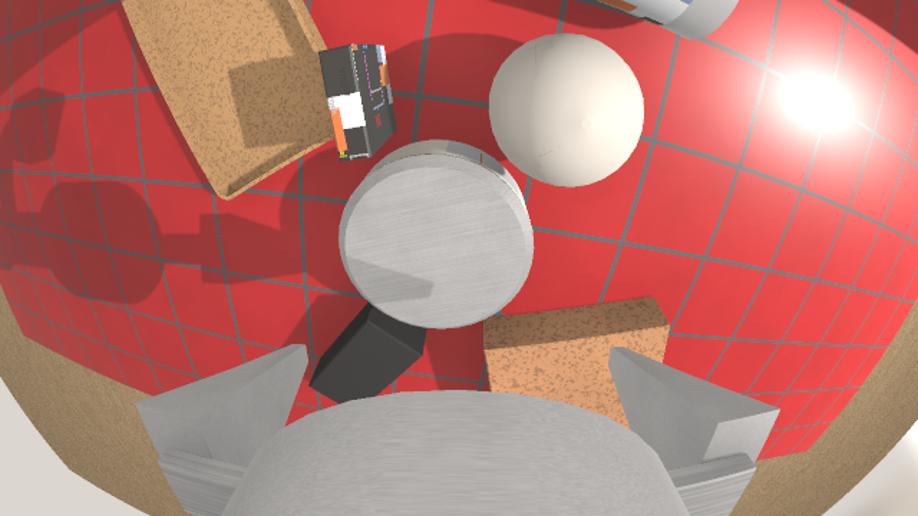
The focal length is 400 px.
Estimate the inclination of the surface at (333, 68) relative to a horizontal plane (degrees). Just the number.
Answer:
0
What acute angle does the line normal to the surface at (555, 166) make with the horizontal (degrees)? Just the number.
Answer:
51
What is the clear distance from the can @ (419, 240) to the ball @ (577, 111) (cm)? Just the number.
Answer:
0.8
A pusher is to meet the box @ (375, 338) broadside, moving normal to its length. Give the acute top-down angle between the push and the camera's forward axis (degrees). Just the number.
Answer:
50
